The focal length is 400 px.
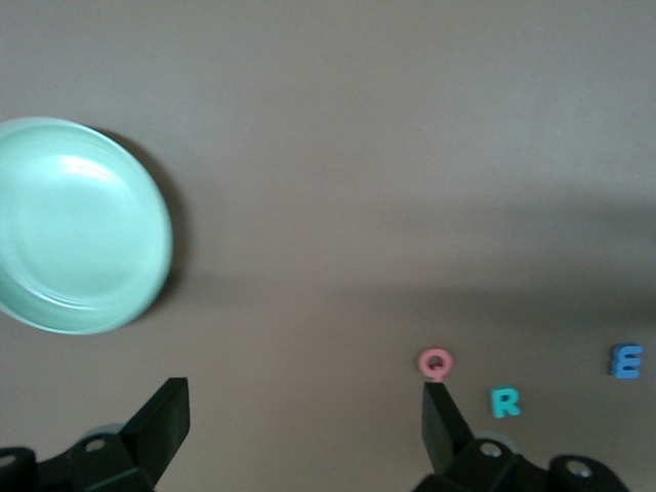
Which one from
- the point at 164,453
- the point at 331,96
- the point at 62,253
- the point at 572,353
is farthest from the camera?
the point at 572,353

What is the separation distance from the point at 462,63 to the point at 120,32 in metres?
0.306

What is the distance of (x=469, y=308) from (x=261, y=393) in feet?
0.771

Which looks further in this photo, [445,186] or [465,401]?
[465,401]

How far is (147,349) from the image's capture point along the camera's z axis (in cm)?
41.0

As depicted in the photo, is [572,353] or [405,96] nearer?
[405,96]

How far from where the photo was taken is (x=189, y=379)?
0.418m

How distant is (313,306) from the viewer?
0.402m

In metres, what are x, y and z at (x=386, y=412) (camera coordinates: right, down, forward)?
(0.060, 0.175, 0.428)

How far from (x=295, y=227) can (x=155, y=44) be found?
20.5 centimetres

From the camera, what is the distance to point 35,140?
357mm

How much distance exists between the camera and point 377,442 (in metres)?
0.435

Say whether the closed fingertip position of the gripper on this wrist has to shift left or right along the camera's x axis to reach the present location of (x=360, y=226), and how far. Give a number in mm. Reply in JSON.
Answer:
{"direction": "right", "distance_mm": 38}

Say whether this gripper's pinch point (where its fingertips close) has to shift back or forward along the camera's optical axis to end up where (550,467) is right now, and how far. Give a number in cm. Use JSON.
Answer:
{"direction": "back", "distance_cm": 6.7}

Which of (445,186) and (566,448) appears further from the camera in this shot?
(566,448)

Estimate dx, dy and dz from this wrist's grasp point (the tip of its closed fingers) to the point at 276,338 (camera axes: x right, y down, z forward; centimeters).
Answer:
(-4.6, 2.9, 24.4)

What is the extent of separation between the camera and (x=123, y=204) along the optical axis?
14.70 inches

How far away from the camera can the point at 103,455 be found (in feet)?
0.346

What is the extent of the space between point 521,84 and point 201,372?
0.421 meters

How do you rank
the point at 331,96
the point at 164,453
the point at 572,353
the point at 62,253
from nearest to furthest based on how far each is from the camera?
the point at 164,453, the point at 331,96, the point at 62,253, the point at 572,353

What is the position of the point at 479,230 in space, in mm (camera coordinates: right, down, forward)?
(144, -20, 387)

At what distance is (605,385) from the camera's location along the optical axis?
1.394 feet

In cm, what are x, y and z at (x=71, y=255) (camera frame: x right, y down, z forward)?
(-25.3, 0.5, 38.4)

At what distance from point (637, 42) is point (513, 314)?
27.0 centimetres

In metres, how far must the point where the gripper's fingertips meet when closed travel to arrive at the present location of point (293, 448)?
0.314

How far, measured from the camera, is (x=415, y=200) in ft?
1.248

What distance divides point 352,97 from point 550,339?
318 mm
